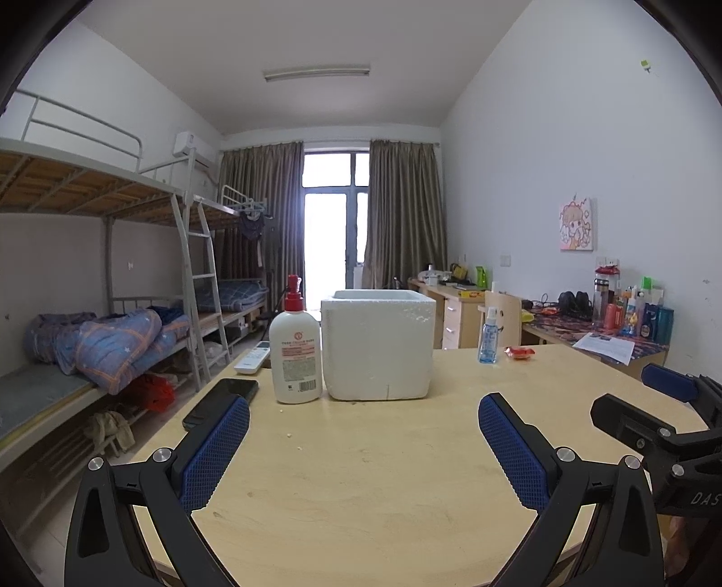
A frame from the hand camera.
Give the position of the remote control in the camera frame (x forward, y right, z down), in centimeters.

(52.4, -22.8, 9.9)

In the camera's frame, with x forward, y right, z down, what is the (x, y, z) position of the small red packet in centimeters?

(59.5, 37.6, 9.4)

